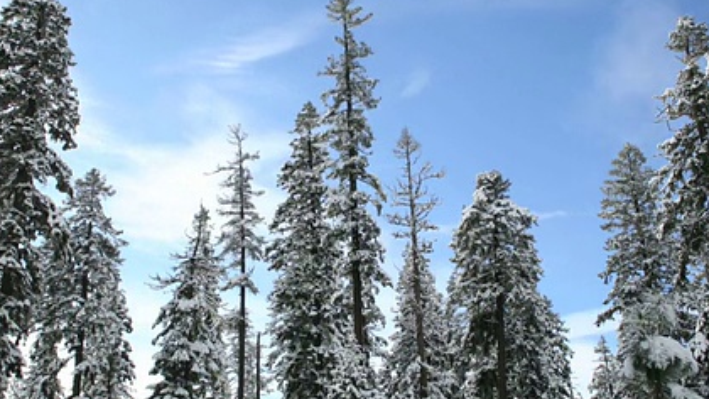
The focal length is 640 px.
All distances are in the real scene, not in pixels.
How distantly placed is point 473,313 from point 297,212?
29.8ft

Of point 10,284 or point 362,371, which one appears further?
point 362,371

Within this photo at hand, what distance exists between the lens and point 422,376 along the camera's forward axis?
28.5 meters

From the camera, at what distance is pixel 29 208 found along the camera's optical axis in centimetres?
1911

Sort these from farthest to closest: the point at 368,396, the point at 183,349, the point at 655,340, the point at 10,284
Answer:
1. the point at 183,349
2. the point at 368,396
3. the point at 10,284
4. the point at 655,340

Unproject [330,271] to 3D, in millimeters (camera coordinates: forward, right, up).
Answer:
(28359, -1102, -3157)

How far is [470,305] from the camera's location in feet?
94.5

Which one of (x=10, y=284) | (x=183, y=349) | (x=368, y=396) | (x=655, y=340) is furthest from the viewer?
(x=183, y=349)

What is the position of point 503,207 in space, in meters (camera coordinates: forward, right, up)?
(28.78, 6.59, -0.33)

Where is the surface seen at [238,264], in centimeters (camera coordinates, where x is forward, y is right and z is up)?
(3246, -589, -330)

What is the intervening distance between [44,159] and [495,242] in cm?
1836

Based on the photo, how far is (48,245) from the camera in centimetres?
2175

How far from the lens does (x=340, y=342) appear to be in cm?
2757

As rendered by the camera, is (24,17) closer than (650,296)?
No

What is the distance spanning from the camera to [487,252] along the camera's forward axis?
28351 millimetres

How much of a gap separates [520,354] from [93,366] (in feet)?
64.2

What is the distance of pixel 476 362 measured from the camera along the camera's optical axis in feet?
101

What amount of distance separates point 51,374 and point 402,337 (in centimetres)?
1896

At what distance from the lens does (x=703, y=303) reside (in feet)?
79.0

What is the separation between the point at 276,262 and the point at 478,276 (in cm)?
911

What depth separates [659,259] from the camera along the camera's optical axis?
30.4 meters

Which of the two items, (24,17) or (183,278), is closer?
(24,17)

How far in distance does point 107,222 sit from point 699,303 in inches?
1030
